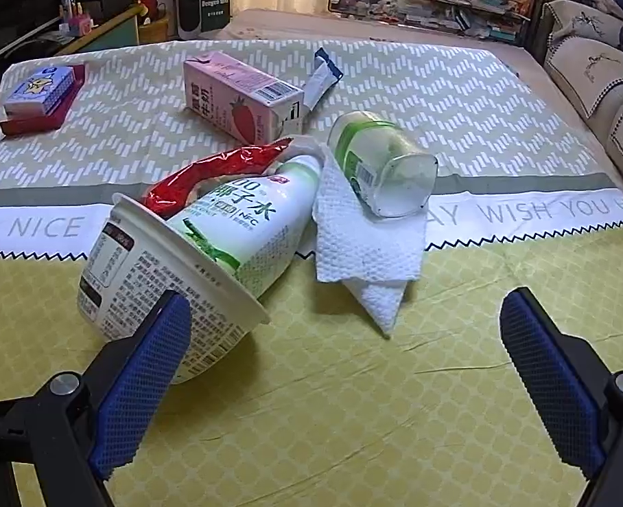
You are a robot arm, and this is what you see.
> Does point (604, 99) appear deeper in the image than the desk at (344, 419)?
yep
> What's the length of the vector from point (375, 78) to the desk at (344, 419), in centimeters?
Looks like 37.5 cm.
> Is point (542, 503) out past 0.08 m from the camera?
yep
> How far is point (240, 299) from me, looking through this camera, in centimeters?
Its depth is about 16.9 cm.
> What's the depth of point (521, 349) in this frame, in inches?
3.8 in.
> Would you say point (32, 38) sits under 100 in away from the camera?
yep
